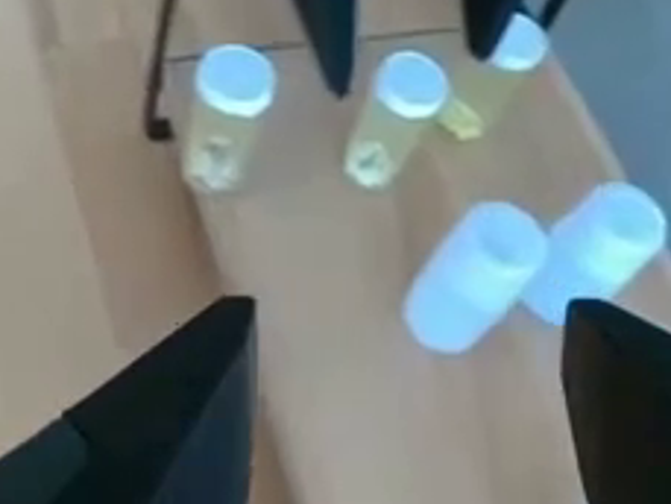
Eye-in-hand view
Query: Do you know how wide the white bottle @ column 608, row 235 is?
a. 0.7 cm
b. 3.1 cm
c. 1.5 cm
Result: b
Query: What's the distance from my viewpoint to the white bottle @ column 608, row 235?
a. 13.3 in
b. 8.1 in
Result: a
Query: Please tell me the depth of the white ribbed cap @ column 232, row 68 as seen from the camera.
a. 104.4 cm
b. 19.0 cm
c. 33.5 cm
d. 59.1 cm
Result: c
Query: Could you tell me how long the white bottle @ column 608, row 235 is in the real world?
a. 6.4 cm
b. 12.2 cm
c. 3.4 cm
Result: a
